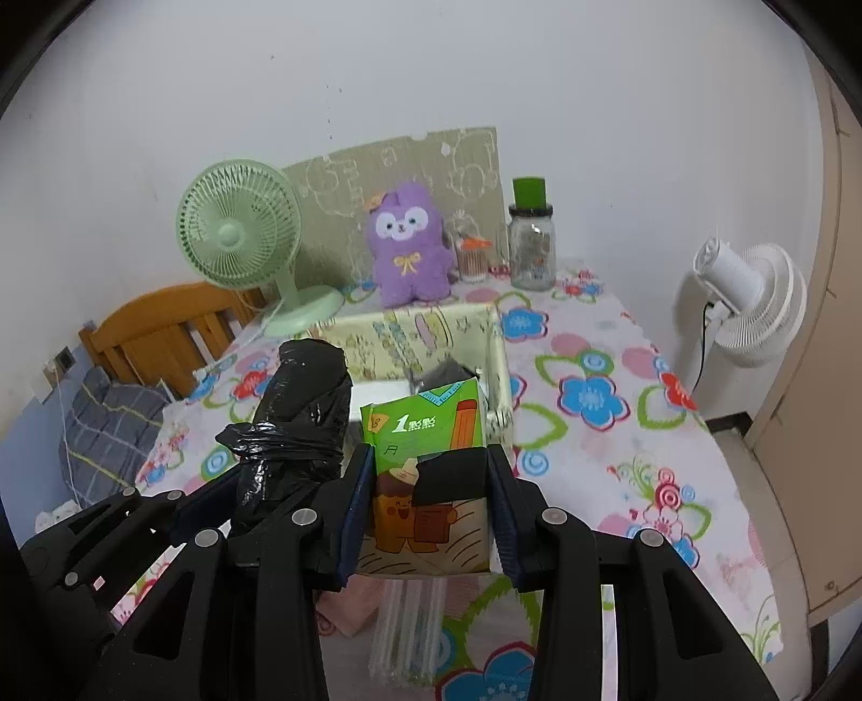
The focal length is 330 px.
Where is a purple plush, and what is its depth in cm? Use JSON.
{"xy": [414, 261], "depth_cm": 51.4}
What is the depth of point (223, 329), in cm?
72.7
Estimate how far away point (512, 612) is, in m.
0.177
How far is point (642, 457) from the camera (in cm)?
24.9
